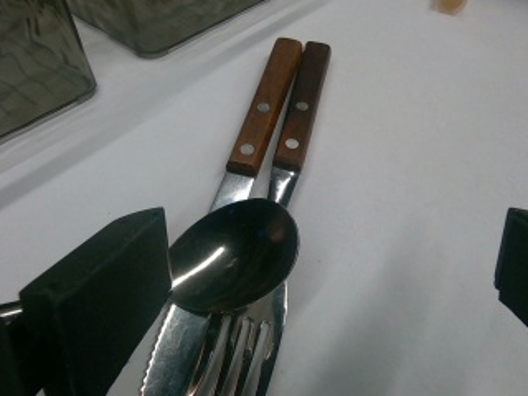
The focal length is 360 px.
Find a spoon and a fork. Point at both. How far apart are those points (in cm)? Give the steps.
Spoon: pixel (233, 253), depth ~ 12.0 cm
Fork: pixel (233, 375), depth ~ 10.6 cm
Difference in the image plane ~ 3.4 cm
Depth difference = 12.0 - 10.6 = 1.4 cm
Distance = sqrt(difference in the image plane**2 + depth difference**2) = sqrt(3.4**2 + 1.4**2) = 3.7 cm
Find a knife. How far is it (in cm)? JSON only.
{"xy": [175, 355], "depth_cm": 10.8}
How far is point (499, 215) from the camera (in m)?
0.164
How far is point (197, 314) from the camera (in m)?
0.113
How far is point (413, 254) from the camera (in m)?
0.145
